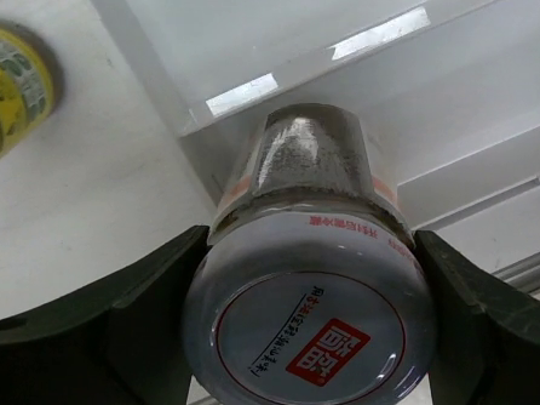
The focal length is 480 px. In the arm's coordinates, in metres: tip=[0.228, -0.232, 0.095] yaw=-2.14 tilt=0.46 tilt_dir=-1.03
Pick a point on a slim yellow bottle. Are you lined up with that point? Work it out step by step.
Slim yellow bottle: pixel (6, 73)
Going straight down, the gripper lands at: (312, 240)
Gap right in the picture ≈ -0.092 m
Gap up in the picture ≈ 0.047 m
Picture right, in the arm's axes = (cos(yaw), sin(yaw)) = (cos(-2.14), sin(-2.14)) = (-0.539, -0.842)
Picture up, in the arm's axes = (-sin(yaw), cos(yaw)) = (0.842, -0.539)
Move = gap right * picture right + gap up * picture up = -0.092 * (-0.539, -0.842) + 0.047 * (0.842, -0.539) = (0.089, 0.052) m
Goal = tip + move = (0.228, -0.232) + (0.089, 0.052) = (0.317, -0.180) m
Length of the move = sqrt(0.089^2 + 0.052^2) = 0.103 m
Lined up (within 0.02 m)? 0.103 >= 0.02, so no
